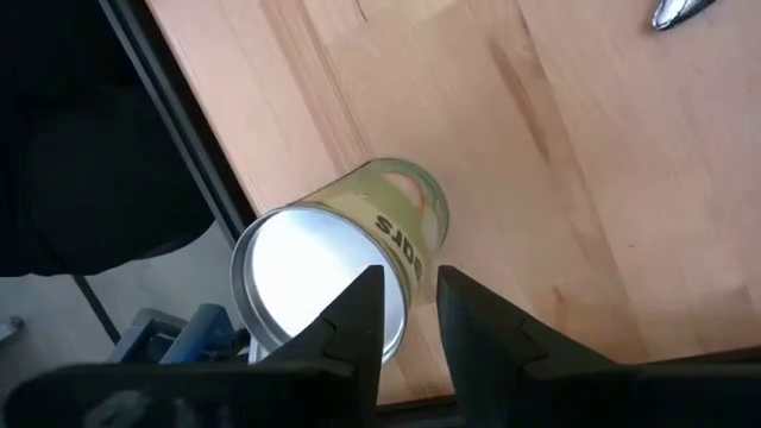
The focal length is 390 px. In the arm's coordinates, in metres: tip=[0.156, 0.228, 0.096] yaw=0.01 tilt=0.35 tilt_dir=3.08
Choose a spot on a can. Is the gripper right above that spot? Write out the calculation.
Can: pixel (378, 201)
Where the gripper would land: (469, 185)
Gap right in the image ≈ -0.024 m
Gap up in the image ≈ 0.010 m, ignoring height (the point only appears below the landing spot because of the viewpoint)
Image right, in the arm's axes = (cos(yaw), sin(yaw)) = (cos(0.01), sin(0.01)) = (1.000, 0.010)
Image up, in the arm's axes = (-sin(yaw), cos(yaw)) = (-0.010, 1.000)
Move = gap right × image right + gap up × image up = -0.024 × (1.000, 0.010) + 0.010 × (-0.010, 1.000) = (-0.024, 0.010) m
Target = tip + move = (0.156, 0.228) + (-0.024, 0.010) = (0.132, 0.238) m
Distance to move = √((-0.024)² + 0.010²) = 0.026 m
Lined up (within 0.02 m)? 0.026 ≥ 0.02, so no
